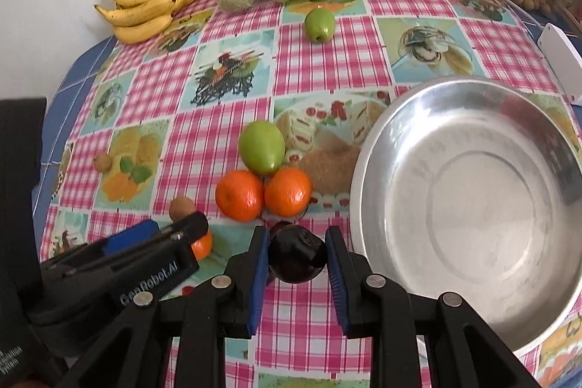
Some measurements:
Which is nearer to us in this shot, the large green fruit or the dark plum? the dark plum
Which is nearer to us in this shot, the steel bowl or the single green apple? the steel bowl
Does the large green fruit fit in 7.2 cm of space side to side? Answer yes or no. yes
Calculate the distance from the steel bowl at (476,198) to the dark plum at (296,257). Use centimetres. Round it. 16 cm
